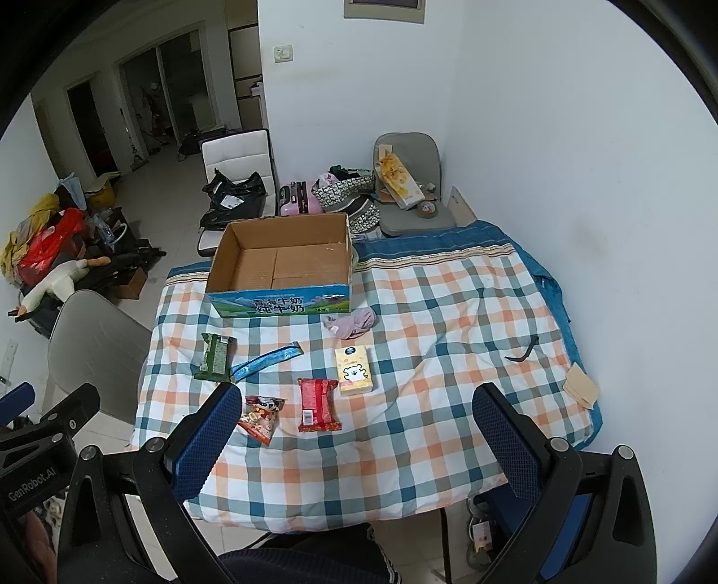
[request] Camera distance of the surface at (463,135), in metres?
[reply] 1.121 m
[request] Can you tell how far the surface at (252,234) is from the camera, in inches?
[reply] 29.0 in
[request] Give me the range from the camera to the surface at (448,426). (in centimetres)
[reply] 50.7 cm
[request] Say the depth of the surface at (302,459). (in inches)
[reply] 17.8 in
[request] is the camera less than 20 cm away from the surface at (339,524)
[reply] no
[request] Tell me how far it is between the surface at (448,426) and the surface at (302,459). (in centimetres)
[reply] 29.6 cm
